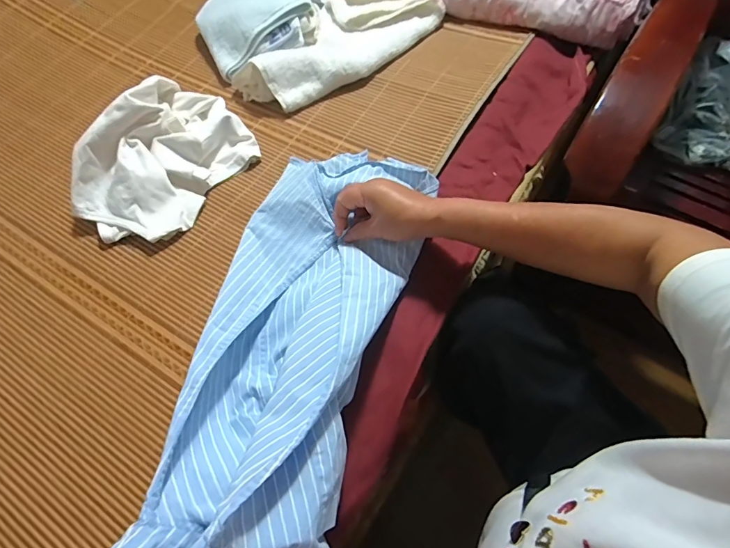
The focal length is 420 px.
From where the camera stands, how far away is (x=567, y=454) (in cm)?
42.7

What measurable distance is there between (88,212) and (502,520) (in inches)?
24.56

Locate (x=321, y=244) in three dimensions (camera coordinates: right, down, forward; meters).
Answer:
(-0.055, -0.037, 0.543)

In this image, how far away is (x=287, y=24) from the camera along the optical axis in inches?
27.20

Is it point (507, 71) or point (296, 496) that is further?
point (507, 71)

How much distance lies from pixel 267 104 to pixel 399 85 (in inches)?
8.30

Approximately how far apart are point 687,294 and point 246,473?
0.356m

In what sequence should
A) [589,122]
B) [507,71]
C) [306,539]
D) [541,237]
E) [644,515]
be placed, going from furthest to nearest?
[507,71]
[589,122]
[541,237]
[306,539]
[644,515]

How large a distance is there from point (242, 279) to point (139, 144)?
0.258 metres

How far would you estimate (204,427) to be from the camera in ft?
1.285

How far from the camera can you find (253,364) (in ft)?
1.514

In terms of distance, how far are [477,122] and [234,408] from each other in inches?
19.46

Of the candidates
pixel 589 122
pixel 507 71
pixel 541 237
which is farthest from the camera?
pixel 507 71

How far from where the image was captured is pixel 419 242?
0.515 metres

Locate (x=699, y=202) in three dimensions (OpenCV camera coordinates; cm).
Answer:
(55.8, -11.8, 69.8)

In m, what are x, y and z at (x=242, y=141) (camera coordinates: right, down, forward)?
(-0.180, -0.194, 0.638)

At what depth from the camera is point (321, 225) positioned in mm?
546

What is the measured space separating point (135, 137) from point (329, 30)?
1.176ft

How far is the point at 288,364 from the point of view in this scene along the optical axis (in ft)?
1.301

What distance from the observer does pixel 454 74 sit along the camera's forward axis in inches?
26.17

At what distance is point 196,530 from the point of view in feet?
1.044

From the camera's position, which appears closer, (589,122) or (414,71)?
(589,122)
